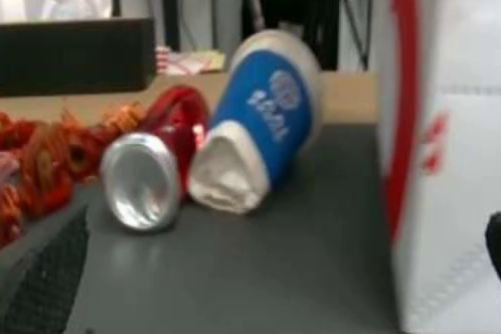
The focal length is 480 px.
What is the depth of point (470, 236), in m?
0.222
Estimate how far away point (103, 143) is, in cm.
47.1
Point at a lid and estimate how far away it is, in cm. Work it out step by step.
Position in the image: (139, 168)
Edges: (103, 189), (178, 174)
Apparent span = √((178 − 103)² + (189 − 174)²) = 76 px
True span ≈ 5.4 cm
Depth = focal length × true span ÷ apparent span = 480 × 5.4 ÷ 76 = 34.1 cm
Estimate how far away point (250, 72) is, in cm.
39.7
